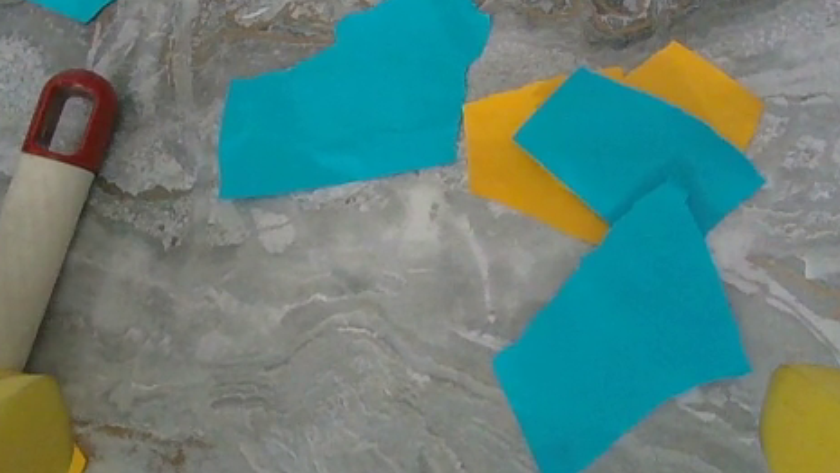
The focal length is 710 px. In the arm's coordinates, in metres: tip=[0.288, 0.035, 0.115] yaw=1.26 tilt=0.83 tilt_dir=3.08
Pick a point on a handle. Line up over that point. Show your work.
Handle: at (71, 83)
Where the gripper would land: (515, 401)
Gap right in the image ≈ -0.138 m
Gap up in the image ≈ 0.101 m
Image right, in the arm's axes = (cos(yaw), sin(yaw)) = (cos(1.26), sin(1.26)) = (0.306, 0.952)
Image up, in the arm's axes = (-sin(yaw), cos(yaw)) = (-0.952, 0.306)
Move = gap right · image right + gap up · image up = -0.138 · (0.306, 0.952) + 0.101 · (-0.952, 0.306) = (-0.138, -0.100) m
Goal = tip + move = (0.288, 0.035) + (-0.138, -0.100) = (0.150, -0.065) m
Length of the move = √((-0.138)² + (-0.100)²) = 0.170 m
Lined up to begin with (within 0.02 m)? 0.170 ≥ 0.02, so no
